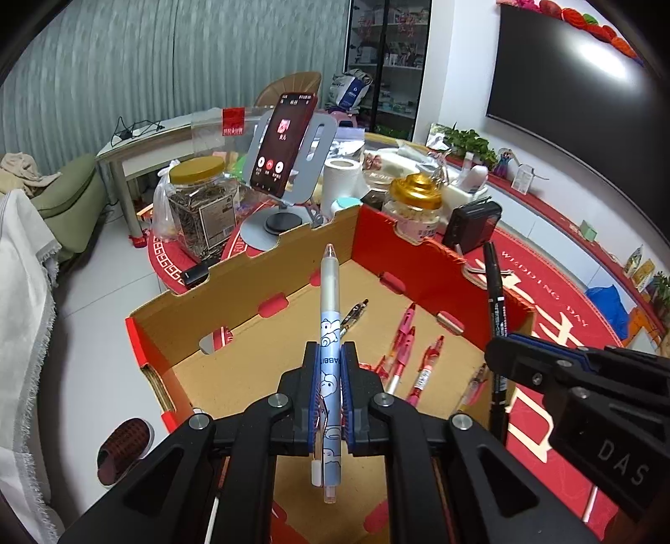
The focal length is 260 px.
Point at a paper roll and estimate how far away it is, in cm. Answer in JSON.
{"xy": [343, 174], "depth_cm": 39.2}
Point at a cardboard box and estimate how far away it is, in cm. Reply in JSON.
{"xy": [222, 382], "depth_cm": 22.0}
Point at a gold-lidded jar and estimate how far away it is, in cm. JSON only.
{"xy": [415, 197], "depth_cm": 35.7}
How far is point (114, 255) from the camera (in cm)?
99.7
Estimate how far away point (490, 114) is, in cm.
125.4
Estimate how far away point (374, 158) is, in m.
0.472
